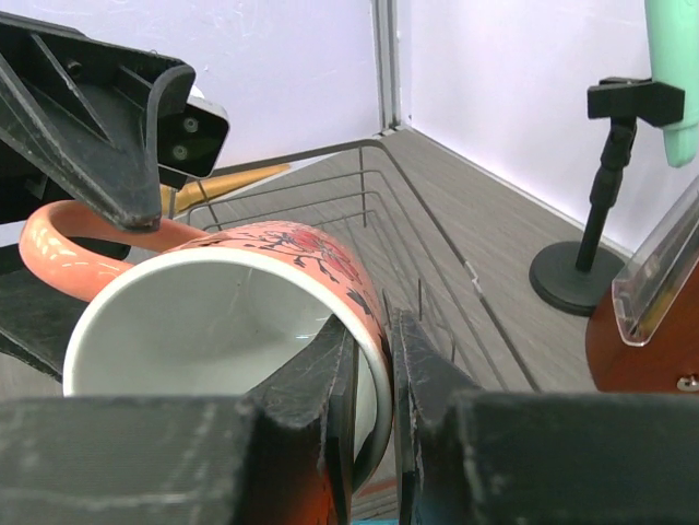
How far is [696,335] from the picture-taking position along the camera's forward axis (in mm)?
350

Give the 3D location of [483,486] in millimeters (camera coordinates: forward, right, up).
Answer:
(33, 10, -16)

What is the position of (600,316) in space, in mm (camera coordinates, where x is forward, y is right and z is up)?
(434, 240, -52)

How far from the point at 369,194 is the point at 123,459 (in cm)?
66.9

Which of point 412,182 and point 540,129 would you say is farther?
point 412,182

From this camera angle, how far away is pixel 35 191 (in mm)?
208

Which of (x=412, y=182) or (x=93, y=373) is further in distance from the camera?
(x=412, y=182)

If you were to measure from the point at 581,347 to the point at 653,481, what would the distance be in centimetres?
47.9

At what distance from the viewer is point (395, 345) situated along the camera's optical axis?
11.0cm

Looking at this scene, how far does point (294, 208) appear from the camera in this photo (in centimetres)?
67.8

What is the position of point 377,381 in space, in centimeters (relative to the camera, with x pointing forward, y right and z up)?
(11.3, 0.7, -2.8)

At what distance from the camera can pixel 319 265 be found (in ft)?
0.42

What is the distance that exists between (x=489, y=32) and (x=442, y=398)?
647 millimetres

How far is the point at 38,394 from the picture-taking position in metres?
0.49

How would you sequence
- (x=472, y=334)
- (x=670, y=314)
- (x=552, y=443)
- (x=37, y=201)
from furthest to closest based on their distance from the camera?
(x=472, y=334), (x=670, y=314), (x=37, y=201), (x=552, y=443)

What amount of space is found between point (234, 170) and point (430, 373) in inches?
28.60

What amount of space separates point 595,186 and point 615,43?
168 mm

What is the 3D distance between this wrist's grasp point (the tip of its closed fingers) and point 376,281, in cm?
40.7

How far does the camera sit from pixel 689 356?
0.36 metres

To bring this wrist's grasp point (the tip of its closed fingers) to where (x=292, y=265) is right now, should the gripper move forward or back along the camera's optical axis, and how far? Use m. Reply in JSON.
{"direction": "back", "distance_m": 0.034}

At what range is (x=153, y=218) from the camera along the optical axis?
148 mm

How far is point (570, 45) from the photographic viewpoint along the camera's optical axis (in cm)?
51.6

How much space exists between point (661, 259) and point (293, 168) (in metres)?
0.56

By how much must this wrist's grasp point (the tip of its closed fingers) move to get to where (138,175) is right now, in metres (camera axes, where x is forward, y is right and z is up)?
(0.012, -0.078, 0.046)

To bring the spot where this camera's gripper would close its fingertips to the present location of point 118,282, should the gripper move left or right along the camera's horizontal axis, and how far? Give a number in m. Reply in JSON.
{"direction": "left", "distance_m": 0.062}

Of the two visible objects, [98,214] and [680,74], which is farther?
[680,74]

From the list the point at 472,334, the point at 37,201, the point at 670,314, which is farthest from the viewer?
the point at 472,334
